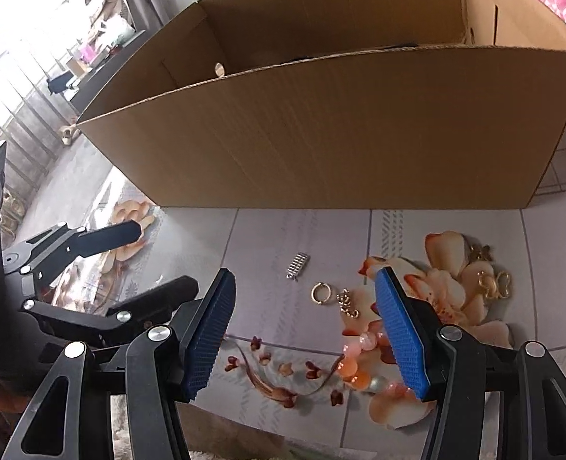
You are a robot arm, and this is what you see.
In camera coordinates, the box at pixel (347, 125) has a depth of 121 mm.
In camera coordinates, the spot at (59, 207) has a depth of 1400 mm.
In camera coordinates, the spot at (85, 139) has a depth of 1726 mm.
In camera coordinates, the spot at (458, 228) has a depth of 155 mm.
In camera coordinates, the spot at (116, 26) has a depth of 1227 mm.
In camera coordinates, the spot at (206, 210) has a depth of 238 mm.
